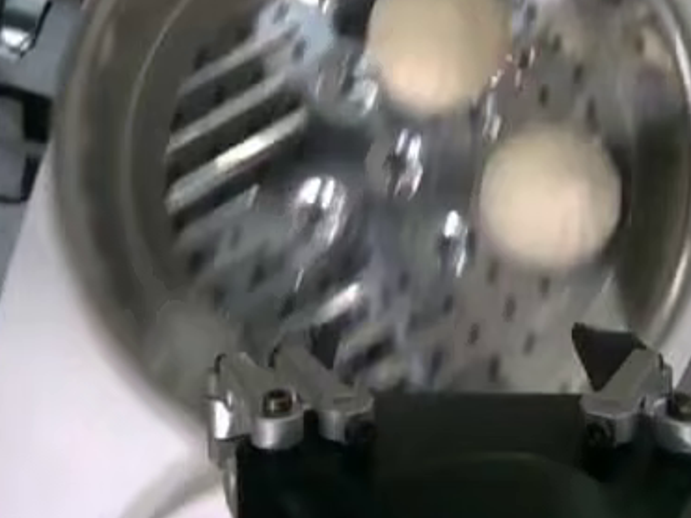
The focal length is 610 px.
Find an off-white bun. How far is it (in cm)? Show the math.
Pixel: (442, 13)
Edge pixels: (377, 61), (506, 9)
Apparent size = √((506 − 377)² + (61 − 9)²) = 139 px
Actual size ≈ 7.4 cm
Distance from the camera = focal length × actual size / apparent size = 610 × 7.4 / 139 = 32.5 cm
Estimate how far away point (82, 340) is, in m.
0.442
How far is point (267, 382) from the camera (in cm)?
15.9
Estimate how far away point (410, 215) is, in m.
0.338
